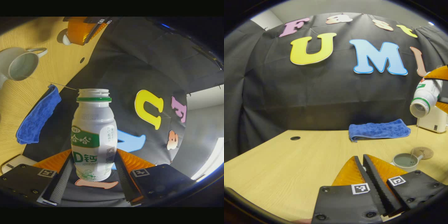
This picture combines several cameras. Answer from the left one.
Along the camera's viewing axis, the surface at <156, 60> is 774 mm out.
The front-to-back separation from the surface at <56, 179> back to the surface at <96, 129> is 42 mm.
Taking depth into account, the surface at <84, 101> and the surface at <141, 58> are 888 mm apart.
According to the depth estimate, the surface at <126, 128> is 632 mm from the camera.
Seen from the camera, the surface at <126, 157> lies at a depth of 114 mm.
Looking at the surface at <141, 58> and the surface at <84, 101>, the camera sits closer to the surface at <84, 101>.
